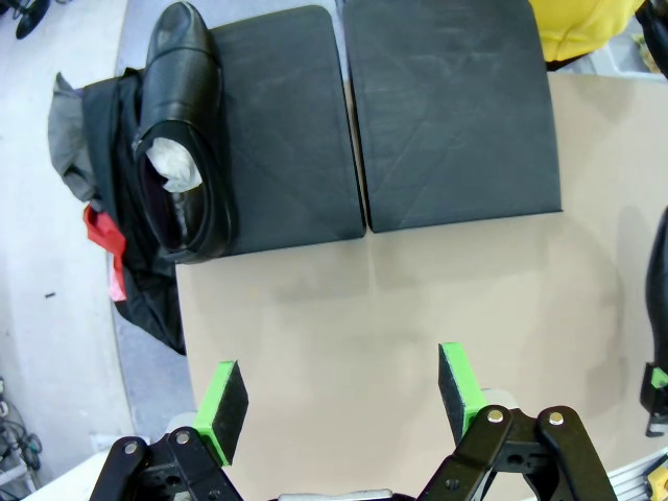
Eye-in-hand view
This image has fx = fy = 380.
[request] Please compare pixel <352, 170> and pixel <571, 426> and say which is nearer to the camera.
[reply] pixel <571, 426>
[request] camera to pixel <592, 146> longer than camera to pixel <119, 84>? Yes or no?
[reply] no
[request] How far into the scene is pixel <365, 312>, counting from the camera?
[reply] approximately 0.44 m
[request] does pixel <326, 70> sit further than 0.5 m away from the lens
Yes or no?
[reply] no
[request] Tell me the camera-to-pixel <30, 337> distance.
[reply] approximately 1.50 m
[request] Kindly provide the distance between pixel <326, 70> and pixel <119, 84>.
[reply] approximately 0.55 m
